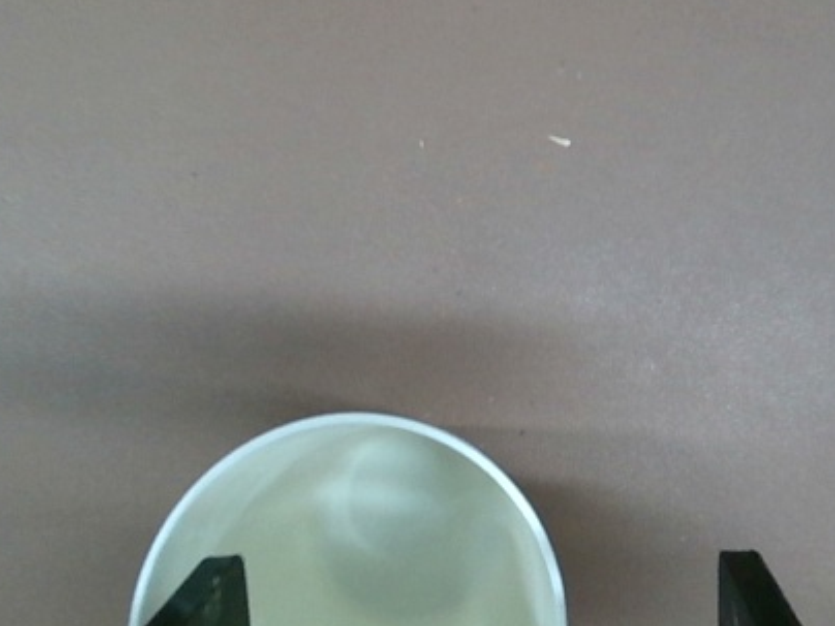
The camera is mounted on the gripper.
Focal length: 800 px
**How far must I translate sideways so my jaws align with the cup near (404, 585)? Tell me briefly.**
About 0.024 m left.

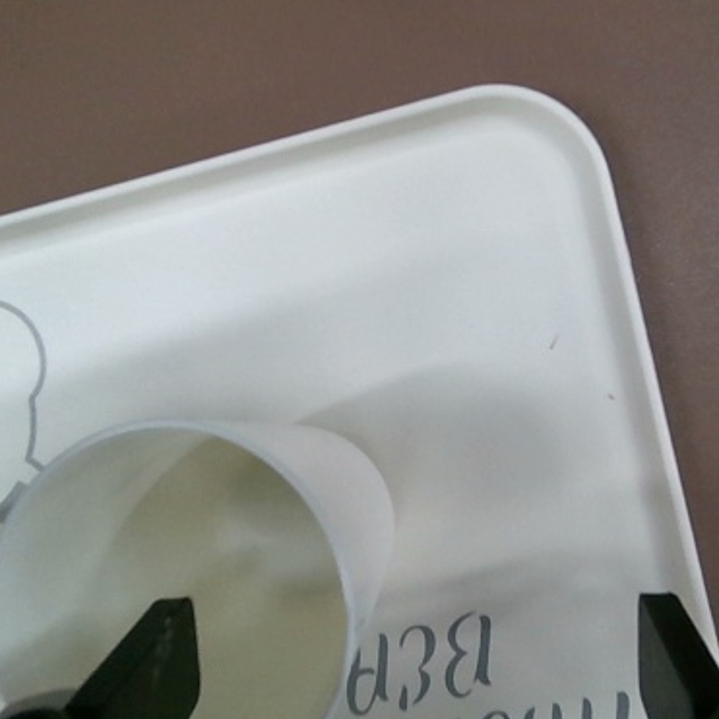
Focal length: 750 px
**How far must I translate sideways so my jaws align with the cup near (260, 520)? Tell me briefly.**
About 0.050 m left.

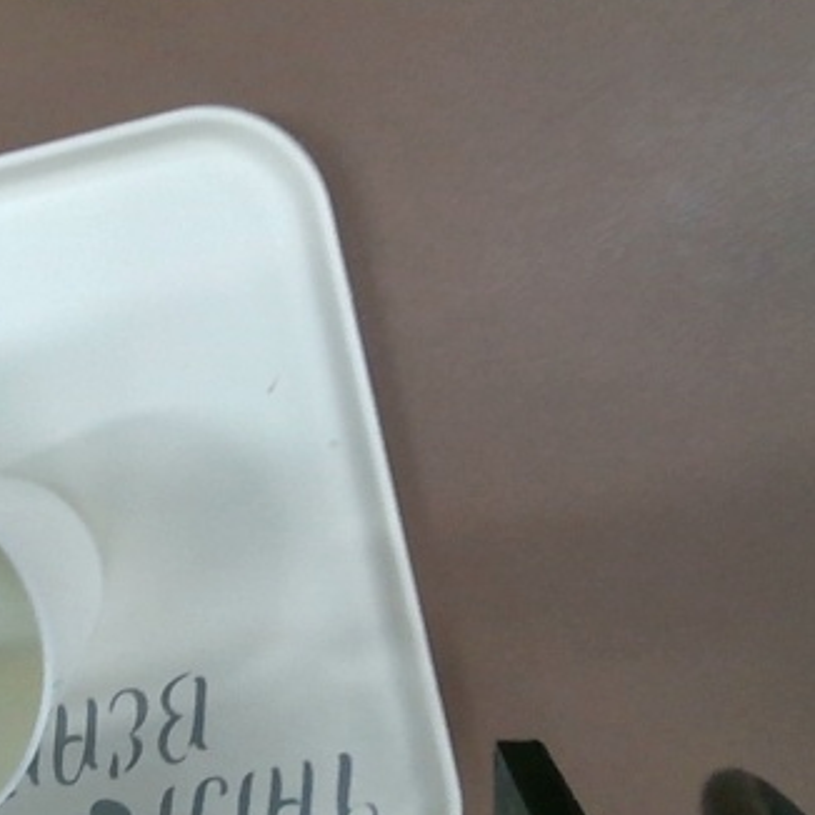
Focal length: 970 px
**How far must I translate sideways so my jaws align with the tray near (106, 316)? Tell me briefly.**
About 0.033 m left.

